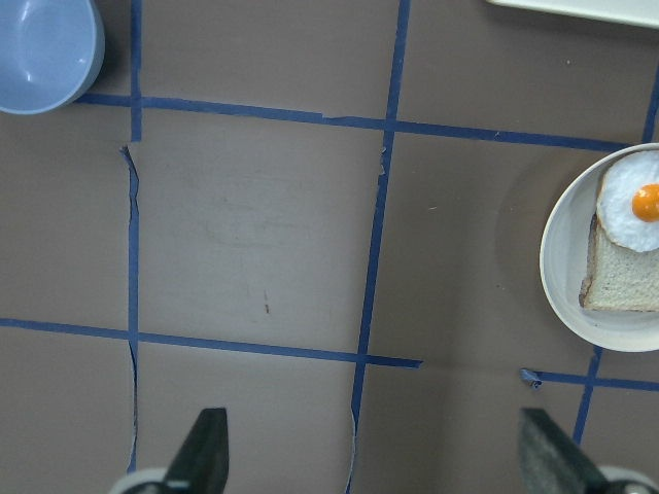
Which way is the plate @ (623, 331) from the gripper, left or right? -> right
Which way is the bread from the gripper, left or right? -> right
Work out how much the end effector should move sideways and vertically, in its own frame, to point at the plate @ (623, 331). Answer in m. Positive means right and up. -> (0.273, -0.060)
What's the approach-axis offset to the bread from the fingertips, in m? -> 0.296
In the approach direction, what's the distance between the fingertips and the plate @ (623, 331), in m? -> 0.308
